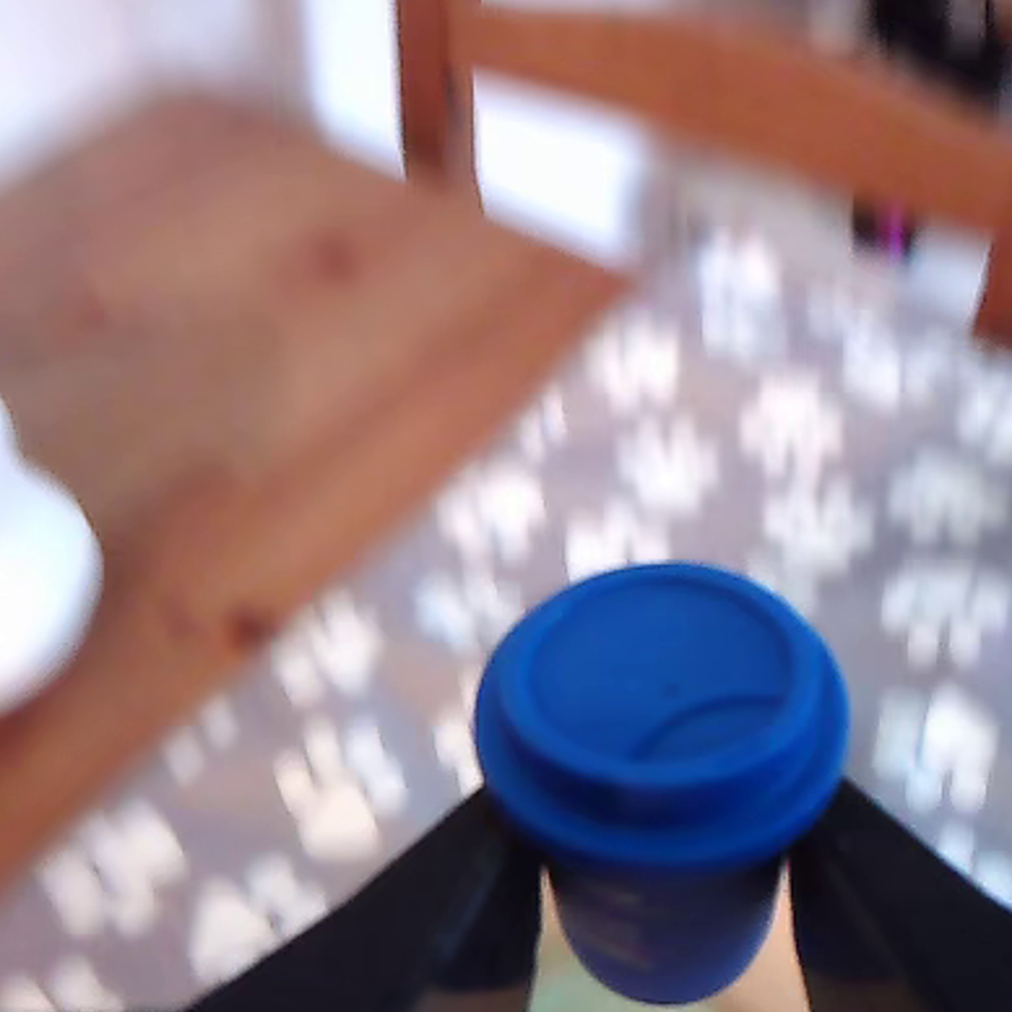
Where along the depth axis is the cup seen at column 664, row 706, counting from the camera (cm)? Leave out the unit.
10.0

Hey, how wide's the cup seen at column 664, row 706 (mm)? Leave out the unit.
30

